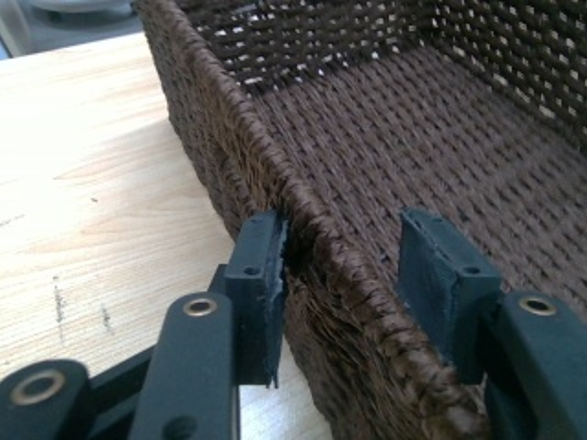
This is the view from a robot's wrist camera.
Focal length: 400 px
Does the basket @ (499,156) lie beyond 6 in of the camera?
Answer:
Yep.
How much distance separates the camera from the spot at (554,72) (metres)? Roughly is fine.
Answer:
Approximately 0.27 m.
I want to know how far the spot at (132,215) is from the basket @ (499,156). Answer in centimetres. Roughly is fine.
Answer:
Roughly 24 cm.
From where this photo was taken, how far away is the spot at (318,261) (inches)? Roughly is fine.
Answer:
Depth: 4 in.
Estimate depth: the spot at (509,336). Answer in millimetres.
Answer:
65 mm from the camera.
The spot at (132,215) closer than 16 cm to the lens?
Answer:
Nope.
